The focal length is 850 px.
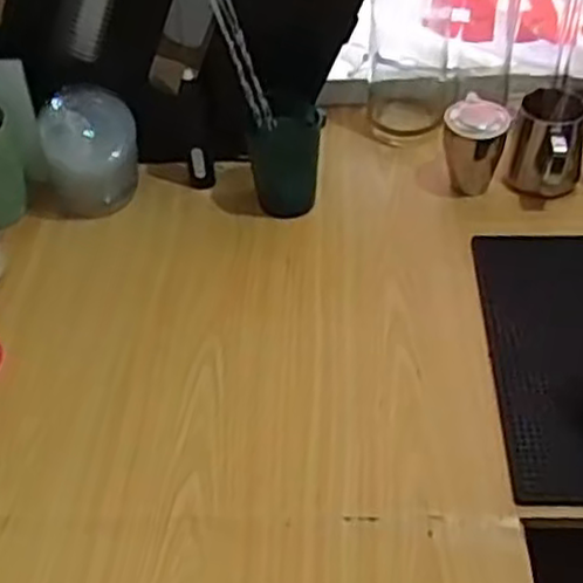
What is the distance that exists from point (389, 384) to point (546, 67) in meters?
0.466

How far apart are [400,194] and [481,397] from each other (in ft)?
0.937

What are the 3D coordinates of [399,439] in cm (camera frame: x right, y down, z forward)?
(8.5, 11.6, 67.2)

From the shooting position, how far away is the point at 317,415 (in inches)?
27.76

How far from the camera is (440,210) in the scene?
87.4 cm

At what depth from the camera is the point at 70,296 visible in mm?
815

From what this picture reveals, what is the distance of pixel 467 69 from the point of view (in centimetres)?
97.6

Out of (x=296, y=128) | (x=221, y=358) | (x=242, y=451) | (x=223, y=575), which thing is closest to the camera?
(x=223, y=575)

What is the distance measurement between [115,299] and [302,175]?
8.78 inches

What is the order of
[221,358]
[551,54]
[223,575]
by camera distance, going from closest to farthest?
[223,575] < [221,358] < [551,54]

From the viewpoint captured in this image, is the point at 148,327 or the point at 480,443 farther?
the point at 148,327

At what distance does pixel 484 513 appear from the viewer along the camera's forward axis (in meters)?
0.621

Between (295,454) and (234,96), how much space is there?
0.376 m

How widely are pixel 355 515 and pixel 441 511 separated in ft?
0.208

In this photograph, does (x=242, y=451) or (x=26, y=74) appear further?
(x=26, y=74)

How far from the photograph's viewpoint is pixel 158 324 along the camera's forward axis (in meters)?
0.785

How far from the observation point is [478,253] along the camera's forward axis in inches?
32.32

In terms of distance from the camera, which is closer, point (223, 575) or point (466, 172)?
point (223, 575)

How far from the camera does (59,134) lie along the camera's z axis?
870 millimetres

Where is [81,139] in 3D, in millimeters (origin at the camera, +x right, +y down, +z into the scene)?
(-217, -157, 881)

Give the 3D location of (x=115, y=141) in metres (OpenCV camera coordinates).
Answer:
(-0.186, -0.159, 0.898)

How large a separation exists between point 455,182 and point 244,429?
352mm

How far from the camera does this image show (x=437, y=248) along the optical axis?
0.841m
